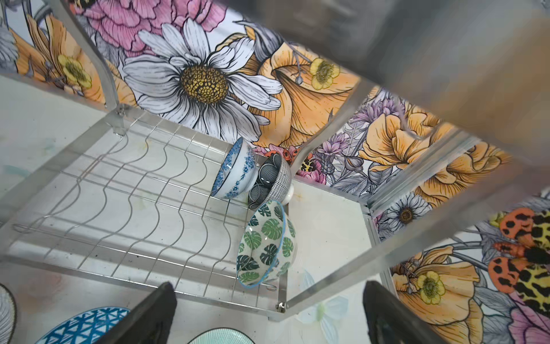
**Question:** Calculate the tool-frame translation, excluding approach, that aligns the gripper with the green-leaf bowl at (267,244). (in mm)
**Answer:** 1 mm left and 154 mm down

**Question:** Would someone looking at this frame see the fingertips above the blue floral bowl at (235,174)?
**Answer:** no

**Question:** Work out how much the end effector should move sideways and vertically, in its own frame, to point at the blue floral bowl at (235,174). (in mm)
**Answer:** 52 mm left and 42 mm down

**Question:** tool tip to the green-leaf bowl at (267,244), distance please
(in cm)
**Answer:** 24.6 cm

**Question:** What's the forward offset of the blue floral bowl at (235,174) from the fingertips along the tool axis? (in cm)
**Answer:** 22.3 cm

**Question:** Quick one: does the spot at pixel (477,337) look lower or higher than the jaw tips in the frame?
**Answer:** lower

